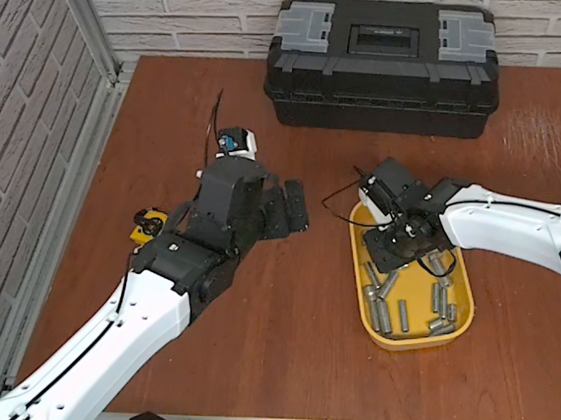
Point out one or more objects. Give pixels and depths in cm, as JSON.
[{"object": "black plastic toolbox", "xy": [345, 65], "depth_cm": 100.5}, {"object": "yellow plastic tray", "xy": [404, 306], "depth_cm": 90.5}]
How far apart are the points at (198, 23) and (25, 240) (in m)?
0.505
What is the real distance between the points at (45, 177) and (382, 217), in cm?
63.6
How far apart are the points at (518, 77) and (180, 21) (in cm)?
70.1
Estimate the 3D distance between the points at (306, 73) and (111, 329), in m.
0.587
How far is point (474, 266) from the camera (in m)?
0.964
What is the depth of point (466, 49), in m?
1.020
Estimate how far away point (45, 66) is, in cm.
102.5
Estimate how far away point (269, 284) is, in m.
0.940
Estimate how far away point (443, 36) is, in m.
1.040
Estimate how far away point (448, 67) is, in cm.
99.6
